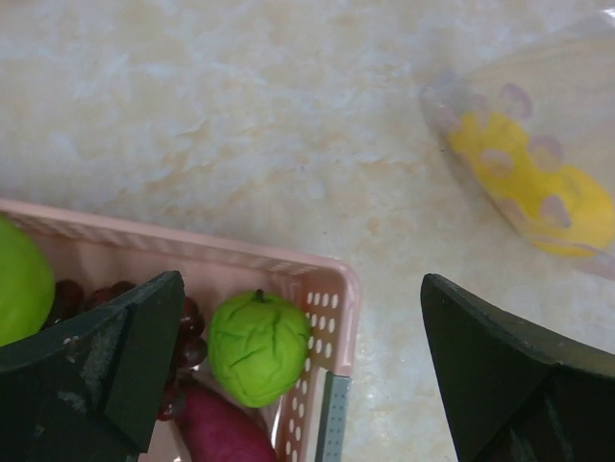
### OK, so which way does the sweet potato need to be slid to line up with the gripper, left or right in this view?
right

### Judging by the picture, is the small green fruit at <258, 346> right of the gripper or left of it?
left

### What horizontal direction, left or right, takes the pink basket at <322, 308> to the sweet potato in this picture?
left

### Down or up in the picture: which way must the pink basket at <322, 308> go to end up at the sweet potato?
down

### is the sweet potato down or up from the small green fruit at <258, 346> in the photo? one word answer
down

